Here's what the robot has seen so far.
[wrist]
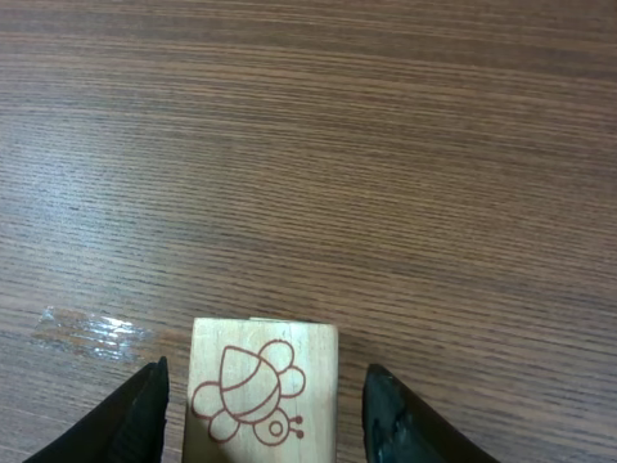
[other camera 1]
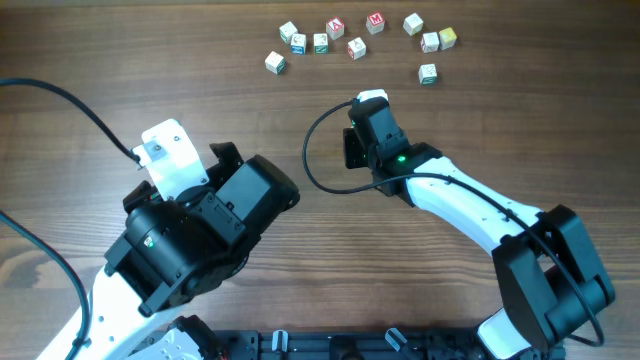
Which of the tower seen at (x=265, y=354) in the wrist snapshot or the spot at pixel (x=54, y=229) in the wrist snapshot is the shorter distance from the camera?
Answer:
The tower seen at (x=265, y=354) in the wrist snapshot
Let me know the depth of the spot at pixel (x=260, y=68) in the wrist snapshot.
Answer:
202 mm
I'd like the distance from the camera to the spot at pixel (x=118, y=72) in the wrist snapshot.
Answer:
202 mm
